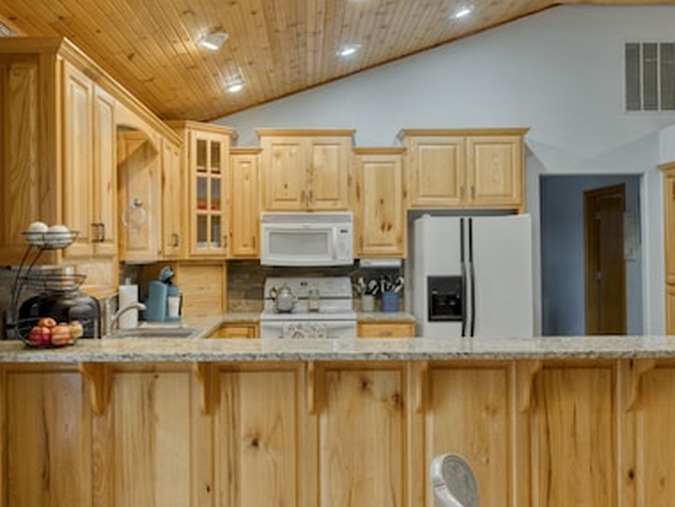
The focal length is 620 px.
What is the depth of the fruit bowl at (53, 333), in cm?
239.5
